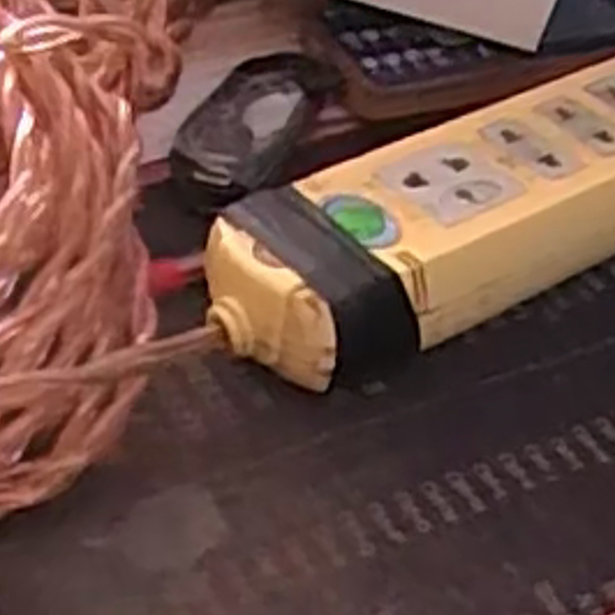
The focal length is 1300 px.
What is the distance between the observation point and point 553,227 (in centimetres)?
37.0

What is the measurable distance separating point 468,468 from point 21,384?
0.112 meters

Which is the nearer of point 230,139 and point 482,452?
point 482,452

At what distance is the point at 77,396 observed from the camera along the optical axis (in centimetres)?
32.4

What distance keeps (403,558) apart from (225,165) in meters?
0.174

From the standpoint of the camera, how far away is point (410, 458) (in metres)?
0.334

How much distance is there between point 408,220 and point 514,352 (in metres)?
0.050

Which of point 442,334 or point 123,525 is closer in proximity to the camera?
point 123,525

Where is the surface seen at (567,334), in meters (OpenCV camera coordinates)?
(0.076, 0.008, 0.377)

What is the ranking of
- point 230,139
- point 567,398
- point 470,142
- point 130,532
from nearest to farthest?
point 130,532 → point 567,398 → point 470,142 → point 230,139

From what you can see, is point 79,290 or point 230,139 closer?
point 79,290

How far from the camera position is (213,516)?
318 mm

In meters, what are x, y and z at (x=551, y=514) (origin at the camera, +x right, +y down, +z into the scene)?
(0.062, 0.053, 0.323)

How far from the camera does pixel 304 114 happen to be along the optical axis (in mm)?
452

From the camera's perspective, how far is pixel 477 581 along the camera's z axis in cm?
30.2

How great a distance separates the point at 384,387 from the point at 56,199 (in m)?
0.099

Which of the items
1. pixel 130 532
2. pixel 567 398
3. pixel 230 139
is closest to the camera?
pixel 130 532

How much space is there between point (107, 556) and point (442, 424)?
9.4 centimetres

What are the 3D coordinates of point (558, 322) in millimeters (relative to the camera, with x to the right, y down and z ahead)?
(74, 4, 380)

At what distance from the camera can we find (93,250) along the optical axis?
0.346 meters

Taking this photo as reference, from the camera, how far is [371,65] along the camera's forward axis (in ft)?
1.469

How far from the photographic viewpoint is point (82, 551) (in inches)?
12.14

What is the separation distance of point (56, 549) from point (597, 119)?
0.212 meters
